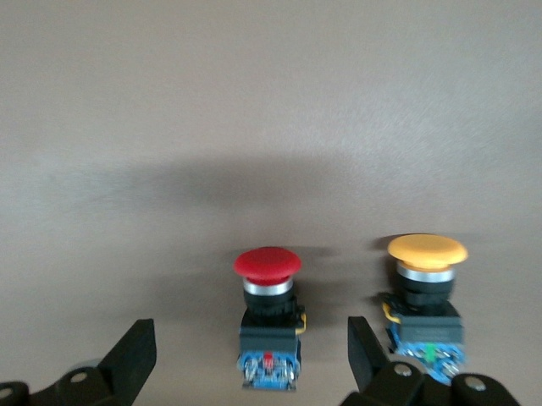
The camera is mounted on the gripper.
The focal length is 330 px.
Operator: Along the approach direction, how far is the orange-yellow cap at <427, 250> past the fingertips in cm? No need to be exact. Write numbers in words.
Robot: one centimetre
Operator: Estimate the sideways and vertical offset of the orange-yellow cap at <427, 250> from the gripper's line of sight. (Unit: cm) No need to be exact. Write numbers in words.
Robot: right by nine centimetres and up by three centimetres
